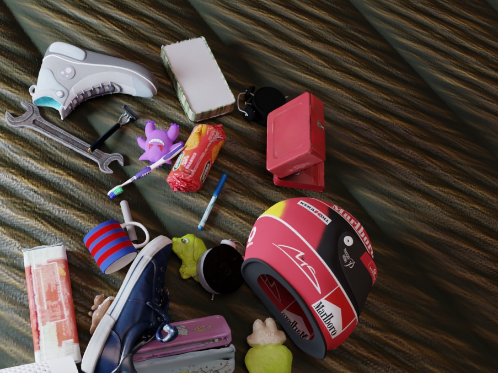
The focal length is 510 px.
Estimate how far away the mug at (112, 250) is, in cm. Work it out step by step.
Edges: (93, 259), (145, 227)
Physical span across the view ≈ 11.6 cm
Span in the image = sqrt((145 - 93)^2 + (259 - 227)^2) = 61 px
Depth = focal length * physical span / span in the image = 510 * 11.6 / 61 = 97.0 cm
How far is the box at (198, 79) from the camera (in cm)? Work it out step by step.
Edges: (182, 40), (216, 117)
Physical span across the view ≈ 19.5 cm
Span in the image = sqrt((216 - 182)^2 + (117 - 40)^2) = 84 px
Depth = focal length * physical span / span in the image = 510 * 19.5 / 84 = 118.4 cm
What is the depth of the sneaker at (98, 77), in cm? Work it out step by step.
Edges: (42, 60), (157, 93)
Physical span across the view ≈ 25.9 cm
Span in the image = sqrt((157 - 42)^2 + (93 - 60)^2) = 120 px
Depth = focal length * physical span / span in the image = 510 * 25.9 / 120 = 110.1 cm
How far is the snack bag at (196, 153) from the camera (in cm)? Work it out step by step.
Edges: (218, 124), (183, 192)
Physical span across the view ≈ 16.3 cm
Span in the image = sqrt((218 - 183)^2 + (192 - 124)^2) = 76 px
Depth = focal length * physical span / span in the image = 510 * 16.3 / 76 = 109.4 cm
